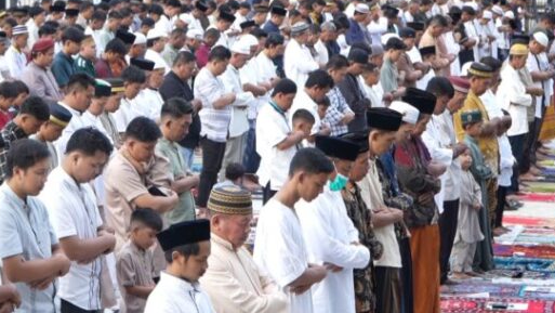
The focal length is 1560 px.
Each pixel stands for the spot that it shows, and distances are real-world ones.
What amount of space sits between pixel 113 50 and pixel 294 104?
1961mm

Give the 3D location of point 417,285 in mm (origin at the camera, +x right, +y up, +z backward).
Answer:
(1014, -935, -11303)

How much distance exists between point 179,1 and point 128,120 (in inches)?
370

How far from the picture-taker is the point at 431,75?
18.5 meters

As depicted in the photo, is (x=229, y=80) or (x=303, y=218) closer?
(x=303, y=218)

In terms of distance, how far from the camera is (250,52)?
16.8 metres

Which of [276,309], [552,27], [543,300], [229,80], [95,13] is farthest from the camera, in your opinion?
[552,27]

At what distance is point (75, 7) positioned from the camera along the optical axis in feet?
67.9

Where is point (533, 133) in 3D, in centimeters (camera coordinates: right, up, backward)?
(304, 27, -1843)

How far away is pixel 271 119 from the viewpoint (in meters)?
12.8

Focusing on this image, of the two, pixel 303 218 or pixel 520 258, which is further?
pixel 520 258

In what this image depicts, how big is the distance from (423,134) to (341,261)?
10.1 ft

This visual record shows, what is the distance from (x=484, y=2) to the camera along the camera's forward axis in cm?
2791

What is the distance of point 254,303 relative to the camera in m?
7.63

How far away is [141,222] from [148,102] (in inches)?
184

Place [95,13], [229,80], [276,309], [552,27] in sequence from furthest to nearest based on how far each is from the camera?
[552,27]
[95,13]
[229,80]
[276,309]

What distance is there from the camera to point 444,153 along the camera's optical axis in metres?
11.9

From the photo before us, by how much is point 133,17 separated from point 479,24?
639 cm

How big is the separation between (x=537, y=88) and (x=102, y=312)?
9205mm

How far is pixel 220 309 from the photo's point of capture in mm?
7670

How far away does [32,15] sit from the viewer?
20.3 m

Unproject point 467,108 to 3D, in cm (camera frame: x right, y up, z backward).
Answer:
(165, 41, -1350)

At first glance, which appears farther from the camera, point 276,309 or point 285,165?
point 285,165
